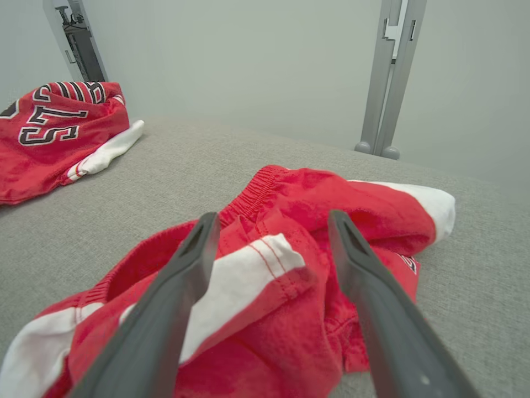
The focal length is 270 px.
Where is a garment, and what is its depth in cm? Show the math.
Pixel: (61, 131)
Edge pixels: (13, 103), (49, 191)
Size in pixels = √((49 - 13)² + (191 - 103)²) = 95 px
Real size ≈ 11.6 cm
Depth = focal length × real size / size in pixels = 270 × 11.6 / 95 = 33.0 cm
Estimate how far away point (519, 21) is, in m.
0.420
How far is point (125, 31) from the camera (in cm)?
87.3
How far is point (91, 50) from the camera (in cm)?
100.2
